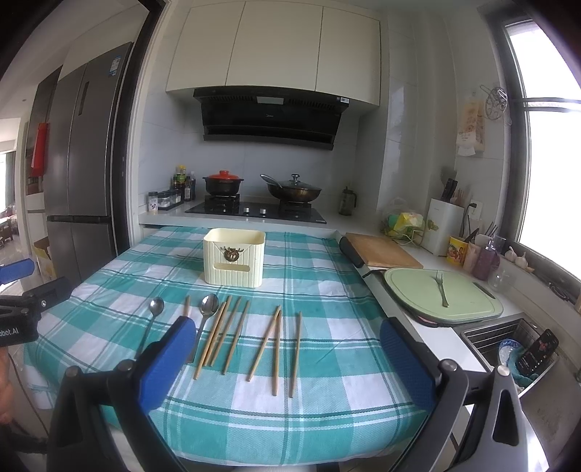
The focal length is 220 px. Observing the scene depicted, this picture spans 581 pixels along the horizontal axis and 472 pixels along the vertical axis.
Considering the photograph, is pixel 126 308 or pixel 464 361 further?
pixel 126 308

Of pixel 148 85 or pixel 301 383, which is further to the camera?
pixel 148 85

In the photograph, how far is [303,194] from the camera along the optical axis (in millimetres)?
1189

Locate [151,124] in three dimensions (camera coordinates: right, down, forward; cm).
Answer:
(-74.0, -69.1, 90.7)

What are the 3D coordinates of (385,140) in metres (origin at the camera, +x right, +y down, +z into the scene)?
(0.512, -0.578, 0.984)

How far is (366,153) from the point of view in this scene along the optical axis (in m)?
1.24

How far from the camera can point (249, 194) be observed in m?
1.54

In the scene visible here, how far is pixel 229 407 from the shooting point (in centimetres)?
25.6

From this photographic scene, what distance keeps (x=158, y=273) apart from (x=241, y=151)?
1141 millimetres

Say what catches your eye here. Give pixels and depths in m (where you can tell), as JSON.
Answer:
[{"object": "fork", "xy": [441, 291], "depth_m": 0.496}, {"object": "sink", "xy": [516, 349]}, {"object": "wooden board", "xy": [381, 251], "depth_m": 0.756}, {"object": "cream utensil holder", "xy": [234, 257], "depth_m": 0.554}]

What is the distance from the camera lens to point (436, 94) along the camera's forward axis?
721 mm

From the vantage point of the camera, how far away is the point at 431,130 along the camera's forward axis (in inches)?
32.31

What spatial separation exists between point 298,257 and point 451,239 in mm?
690

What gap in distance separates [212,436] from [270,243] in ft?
2.54

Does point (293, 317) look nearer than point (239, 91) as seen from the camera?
Yes

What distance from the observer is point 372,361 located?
0.37 metres

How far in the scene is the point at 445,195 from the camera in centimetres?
81.1

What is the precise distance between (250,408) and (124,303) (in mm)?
394
